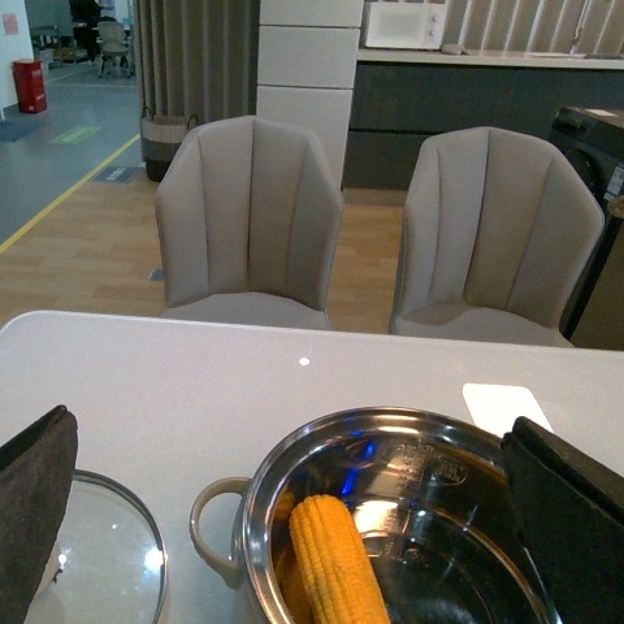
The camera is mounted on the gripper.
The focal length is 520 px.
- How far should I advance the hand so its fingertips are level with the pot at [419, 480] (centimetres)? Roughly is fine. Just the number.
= 22
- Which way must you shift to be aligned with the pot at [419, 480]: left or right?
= right
